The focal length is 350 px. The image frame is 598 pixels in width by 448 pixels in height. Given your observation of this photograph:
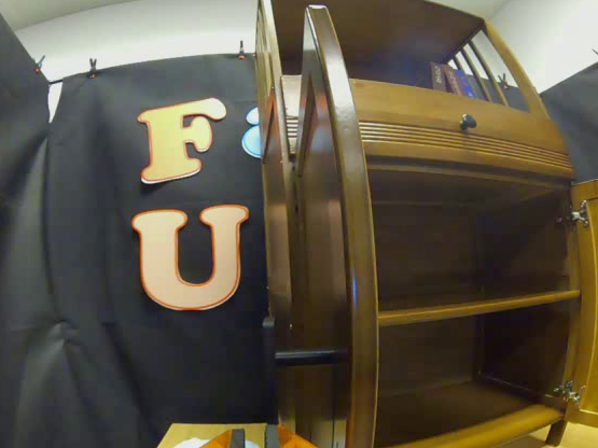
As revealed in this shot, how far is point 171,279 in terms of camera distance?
0.89 m

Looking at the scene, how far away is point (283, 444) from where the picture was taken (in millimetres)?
103

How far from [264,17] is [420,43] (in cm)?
50.6

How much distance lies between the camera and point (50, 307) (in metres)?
0.75

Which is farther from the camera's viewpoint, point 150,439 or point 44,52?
point 44,52

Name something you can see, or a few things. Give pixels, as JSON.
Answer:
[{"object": "brown shoe cabinet", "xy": [468, 205]}]

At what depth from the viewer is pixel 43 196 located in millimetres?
831

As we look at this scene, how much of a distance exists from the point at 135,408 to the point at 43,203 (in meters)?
0.80

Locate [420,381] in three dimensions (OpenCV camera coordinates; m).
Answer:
(0.335, 0.449, 0.776)

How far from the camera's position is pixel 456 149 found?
1.540 feet

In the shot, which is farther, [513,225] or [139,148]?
[139,148]

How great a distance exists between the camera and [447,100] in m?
0.50

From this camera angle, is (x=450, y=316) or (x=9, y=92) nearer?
(x=450, y=316)

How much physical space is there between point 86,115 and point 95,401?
1.06m

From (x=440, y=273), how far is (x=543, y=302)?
1.248ft

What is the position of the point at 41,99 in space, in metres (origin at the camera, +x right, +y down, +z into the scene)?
(-0.848, -0.539, 0.877)

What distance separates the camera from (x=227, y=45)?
1.12 metres

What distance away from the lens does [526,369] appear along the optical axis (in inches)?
23.70
